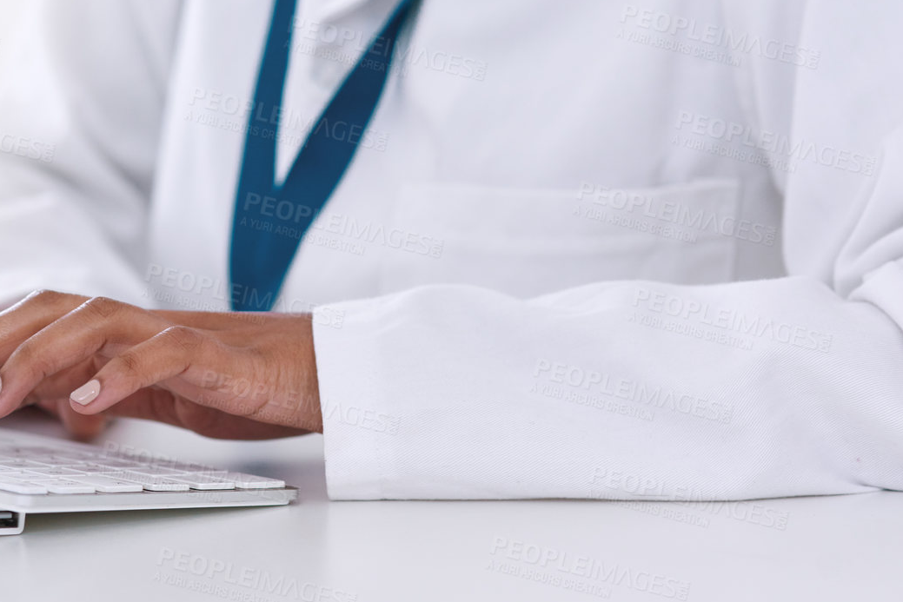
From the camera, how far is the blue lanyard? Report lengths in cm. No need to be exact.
105

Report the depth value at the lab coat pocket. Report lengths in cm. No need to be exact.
101

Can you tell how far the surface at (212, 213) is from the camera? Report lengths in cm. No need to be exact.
110

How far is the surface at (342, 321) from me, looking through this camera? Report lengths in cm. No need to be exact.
82

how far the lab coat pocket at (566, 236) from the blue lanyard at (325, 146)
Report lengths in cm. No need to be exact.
13

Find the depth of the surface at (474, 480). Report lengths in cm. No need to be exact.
79

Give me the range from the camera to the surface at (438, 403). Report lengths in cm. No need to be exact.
80

